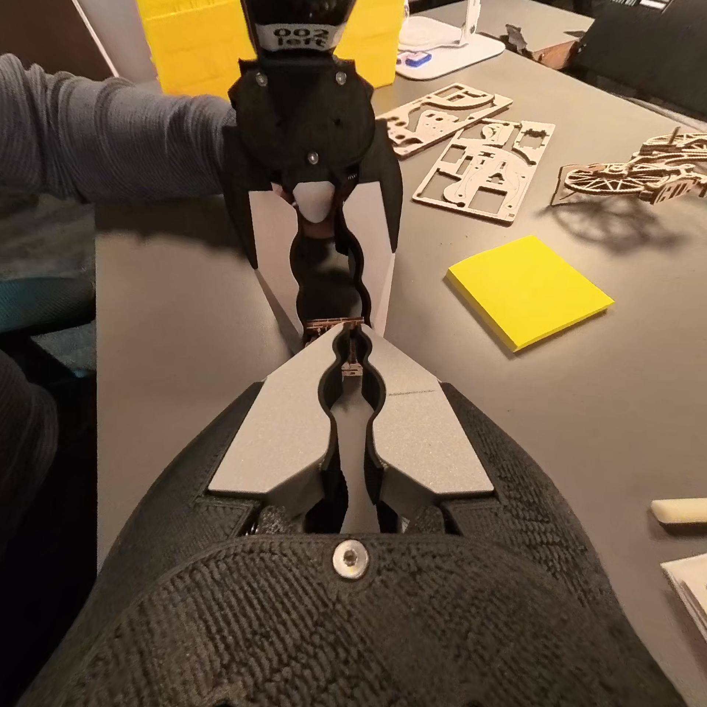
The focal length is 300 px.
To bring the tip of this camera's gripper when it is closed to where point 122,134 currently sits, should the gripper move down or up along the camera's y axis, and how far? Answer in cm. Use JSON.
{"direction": "up", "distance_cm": 16.8}

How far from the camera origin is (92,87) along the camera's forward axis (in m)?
0.244

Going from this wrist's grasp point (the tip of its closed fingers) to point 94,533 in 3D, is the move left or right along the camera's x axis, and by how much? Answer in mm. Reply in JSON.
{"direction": "left", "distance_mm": 206}

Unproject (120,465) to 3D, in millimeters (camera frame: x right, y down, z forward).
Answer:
(-136, 65, 173)

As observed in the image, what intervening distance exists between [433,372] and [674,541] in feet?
0.432

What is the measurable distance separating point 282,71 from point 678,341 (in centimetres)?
27.6

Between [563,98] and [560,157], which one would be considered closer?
[560,157]

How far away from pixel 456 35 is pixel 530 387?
1.903ft

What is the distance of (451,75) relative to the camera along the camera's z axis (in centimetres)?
40.3

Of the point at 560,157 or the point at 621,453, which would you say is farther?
the point at 560,157

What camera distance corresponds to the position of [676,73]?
36.3 centimetres

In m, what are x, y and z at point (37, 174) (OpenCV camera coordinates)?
(-0.283, -0.160, 0.266)

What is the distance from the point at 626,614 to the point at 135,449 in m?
0.256

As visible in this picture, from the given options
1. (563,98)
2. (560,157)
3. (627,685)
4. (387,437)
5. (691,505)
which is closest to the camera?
(627,685)

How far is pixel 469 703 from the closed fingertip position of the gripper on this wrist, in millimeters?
130

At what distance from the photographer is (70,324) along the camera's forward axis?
1.174ft

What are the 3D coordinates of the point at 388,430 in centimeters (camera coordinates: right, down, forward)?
(0.9, 2.1, 7.9)

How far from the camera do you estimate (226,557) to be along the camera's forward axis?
5.0cm

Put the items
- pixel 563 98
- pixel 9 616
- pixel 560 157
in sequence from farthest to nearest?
pixel 563 98 > pixel 560 157 > pixel 9 616

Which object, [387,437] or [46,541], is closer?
[387,437]

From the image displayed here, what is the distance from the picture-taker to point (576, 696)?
37mm

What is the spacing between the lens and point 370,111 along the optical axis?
15.9 centimetres

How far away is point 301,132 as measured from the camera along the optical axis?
0.155 m

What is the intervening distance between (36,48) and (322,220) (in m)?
2.731

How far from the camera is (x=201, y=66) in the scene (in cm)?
30.8

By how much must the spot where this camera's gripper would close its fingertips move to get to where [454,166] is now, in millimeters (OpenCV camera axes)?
(99, -170, 138)

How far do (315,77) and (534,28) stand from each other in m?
0.566
